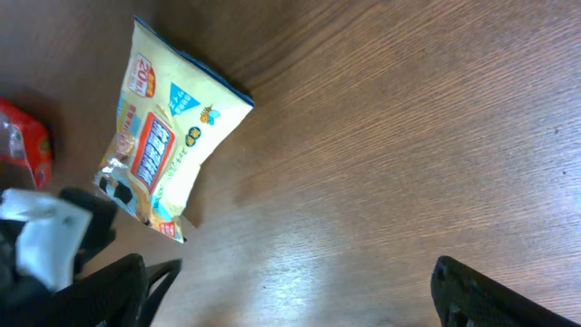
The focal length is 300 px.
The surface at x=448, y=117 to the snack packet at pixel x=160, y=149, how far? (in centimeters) Somewhere around 26 centimeters.
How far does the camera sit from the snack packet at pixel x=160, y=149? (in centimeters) The snack packet at pixel x=160, y=149 sits about 30 centimeters away.
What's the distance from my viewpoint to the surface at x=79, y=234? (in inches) Depth: 9 inches.
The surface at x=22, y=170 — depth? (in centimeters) It's about 52 centimeters away.
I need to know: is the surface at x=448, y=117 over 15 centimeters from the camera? yes
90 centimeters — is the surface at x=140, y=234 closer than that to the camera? yes
